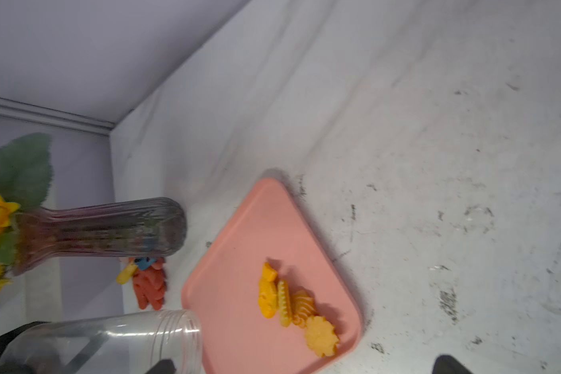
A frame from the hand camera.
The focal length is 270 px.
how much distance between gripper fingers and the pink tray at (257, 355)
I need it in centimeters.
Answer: 31.9 centimeters.
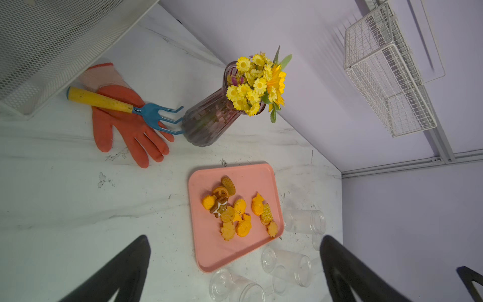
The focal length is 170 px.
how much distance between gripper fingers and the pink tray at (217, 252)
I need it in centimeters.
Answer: 37.4 centimeters.
